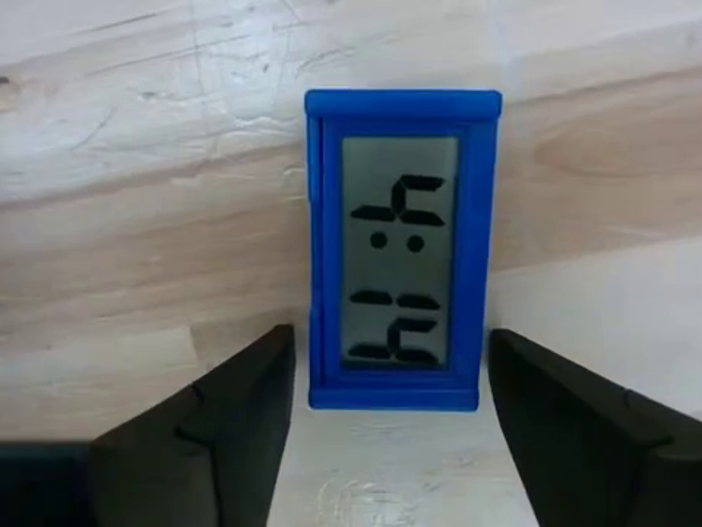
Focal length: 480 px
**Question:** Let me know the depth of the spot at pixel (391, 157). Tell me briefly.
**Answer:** About 0.086 m from the camera.

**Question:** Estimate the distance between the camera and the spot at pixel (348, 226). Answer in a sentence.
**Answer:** That's 0.089 m.

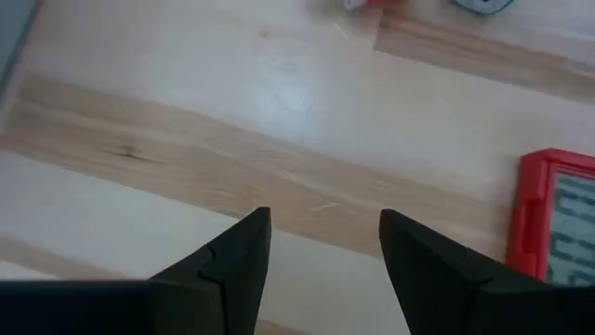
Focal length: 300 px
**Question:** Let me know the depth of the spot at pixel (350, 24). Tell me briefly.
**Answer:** About 0.140 m from the camera.

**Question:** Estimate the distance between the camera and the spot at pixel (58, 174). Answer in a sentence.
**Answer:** That's 0.129 m.

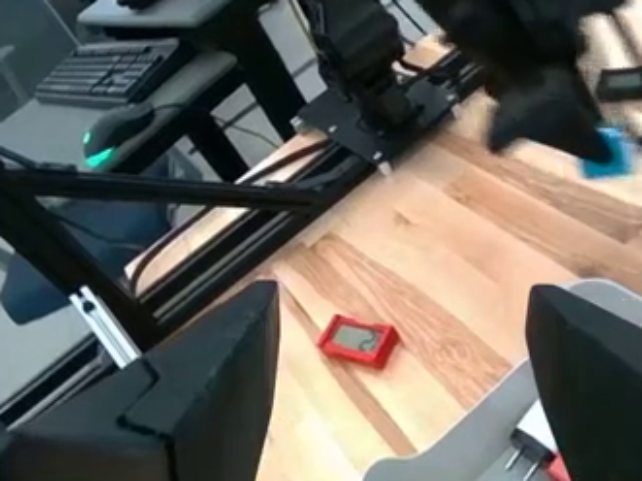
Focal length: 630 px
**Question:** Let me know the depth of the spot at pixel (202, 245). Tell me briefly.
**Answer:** About 0.737 m from the camera.

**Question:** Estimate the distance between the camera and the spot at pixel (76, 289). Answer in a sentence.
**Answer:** That's 0.617 m.

